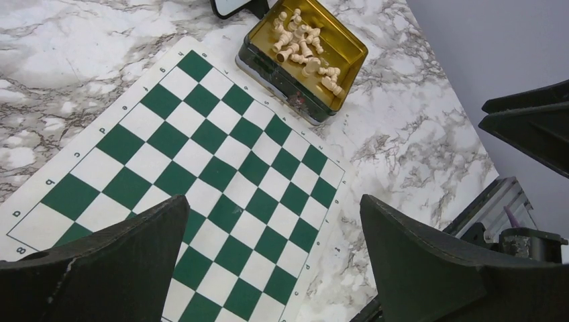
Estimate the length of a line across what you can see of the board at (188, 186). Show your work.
Physical span ≈ 33.8 cm
Opposite edges: (73, 139), (325, 242)
Apparent span = √((325 - 73)² + (242 - 139)²) = 272 px
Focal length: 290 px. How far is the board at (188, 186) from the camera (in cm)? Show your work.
Depth = focal length × physical span / apparent span = 290 × 33.8 / 272 = 36.0 cm
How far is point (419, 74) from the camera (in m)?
0.659
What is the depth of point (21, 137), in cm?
29.3
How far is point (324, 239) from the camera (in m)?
0.424
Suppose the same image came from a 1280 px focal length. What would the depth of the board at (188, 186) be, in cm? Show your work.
Depth = focal length × physical span / apparent span = 1280 × 33.8 / 272 = 159.1 cm
